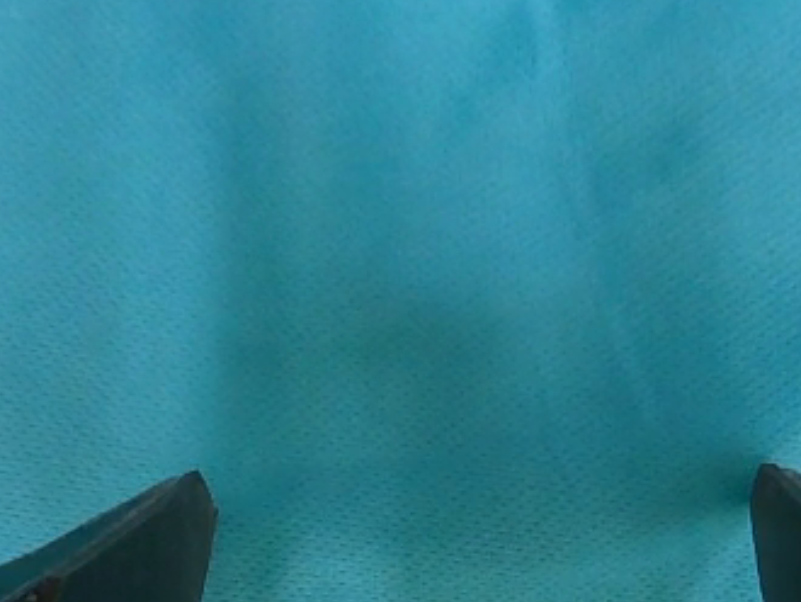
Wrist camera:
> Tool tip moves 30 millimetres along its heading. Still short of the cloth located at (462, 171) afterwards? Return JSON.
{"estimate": true}
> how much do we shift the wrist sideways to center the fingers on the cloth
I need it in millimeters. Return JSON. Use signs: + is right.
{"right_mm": -3}
